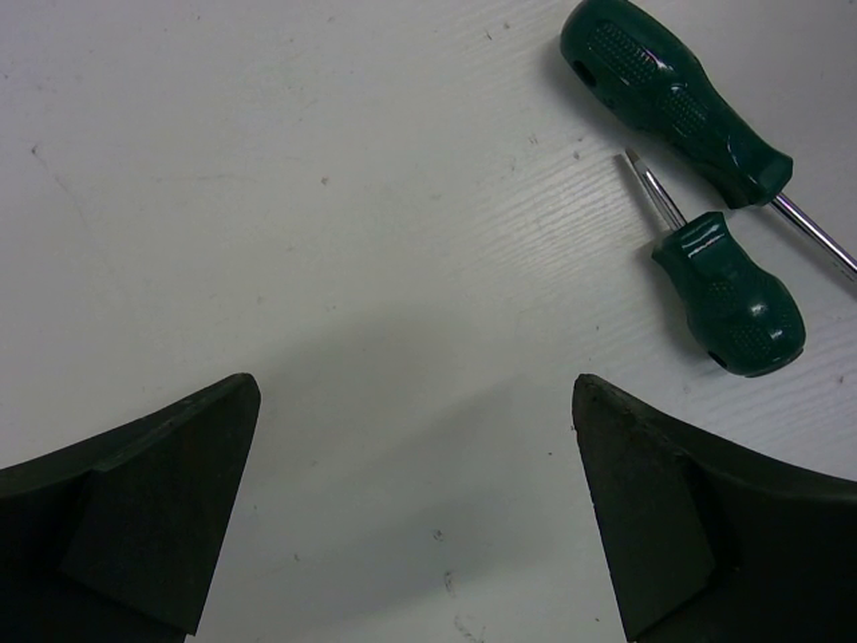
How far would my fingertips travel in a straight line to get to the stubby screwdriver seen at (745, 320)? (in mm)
117

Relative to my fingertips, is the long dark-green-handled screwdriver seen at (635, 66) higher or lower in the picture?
higher

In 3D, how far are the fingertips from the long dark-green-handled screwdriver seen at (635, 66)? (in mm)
131

